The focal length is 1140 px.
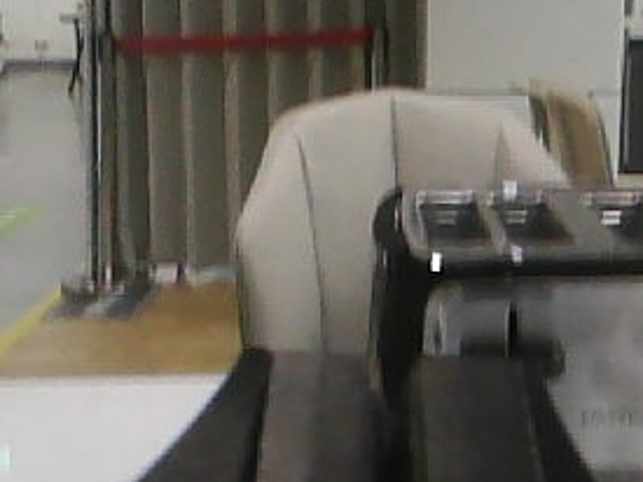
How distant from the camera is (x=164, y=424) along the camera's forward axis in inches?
33.62

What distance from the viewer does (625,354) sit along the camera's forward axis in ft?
2.00

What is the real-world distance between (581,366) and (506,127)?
1001 millimetres

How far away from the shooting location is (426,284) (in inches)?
24.14

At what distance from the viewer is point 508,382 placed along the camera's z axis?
0.11 metres

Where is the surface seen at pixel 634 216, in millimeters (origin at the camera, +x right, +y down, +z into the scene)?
(196, -15, 708)

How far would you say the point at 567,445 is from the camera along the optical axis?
100 millimetres

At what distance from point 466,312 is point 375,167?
3.223ft

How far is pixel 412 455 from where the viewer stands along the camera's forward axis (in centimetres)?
9.9

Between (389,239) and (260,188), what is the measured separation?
81.8cm

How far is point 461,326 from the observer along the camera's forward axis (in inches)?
24.05

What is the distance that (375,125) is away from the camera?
62.35 inches

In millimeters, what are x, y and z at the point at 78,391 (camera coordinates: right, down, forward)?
(-190, 118, 925)

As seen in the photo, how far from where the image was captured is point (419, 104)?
1.61 m

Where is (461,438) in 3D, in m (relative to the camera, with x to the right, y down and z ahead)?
(0.012, 0.017, 0.100)
